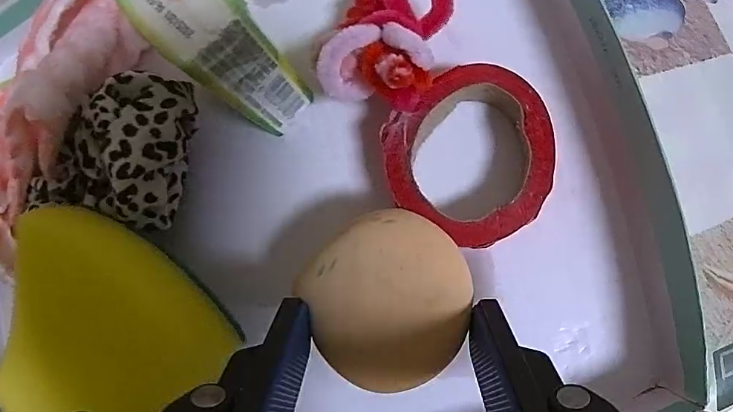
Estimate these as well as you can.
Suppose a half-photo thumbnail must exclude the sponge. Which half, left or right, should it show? Right.
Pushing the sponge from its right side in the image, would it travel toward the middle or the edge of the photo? The edge.
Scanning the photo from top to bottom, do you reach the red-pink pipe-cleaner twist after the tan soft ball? No.
